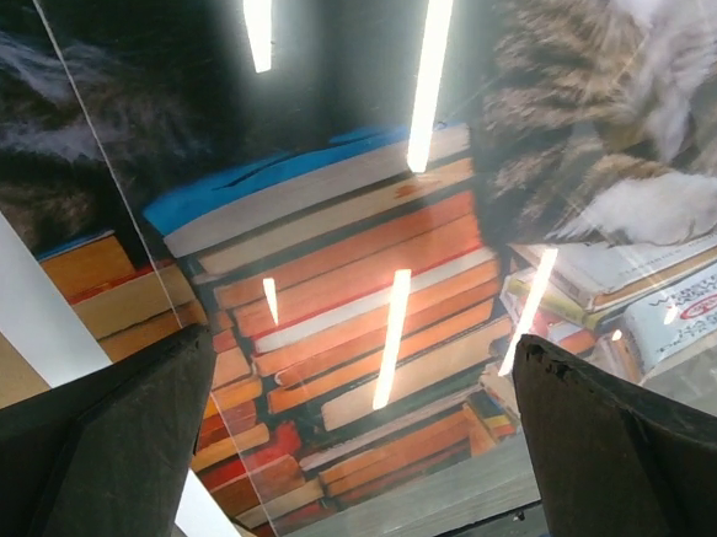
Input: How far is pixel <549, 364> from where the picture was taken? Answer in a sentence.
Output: Its depth is about 11.3 centimetres.
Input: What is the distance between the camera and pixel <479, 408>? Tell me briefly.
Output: Close to 23.0 centimetres.
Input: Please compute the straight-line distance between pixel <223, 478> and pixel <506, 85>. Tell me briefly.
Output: 16.6 centimetres
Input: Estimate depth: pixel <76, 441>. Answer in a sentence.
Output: The depth is 8.3 centimetres.
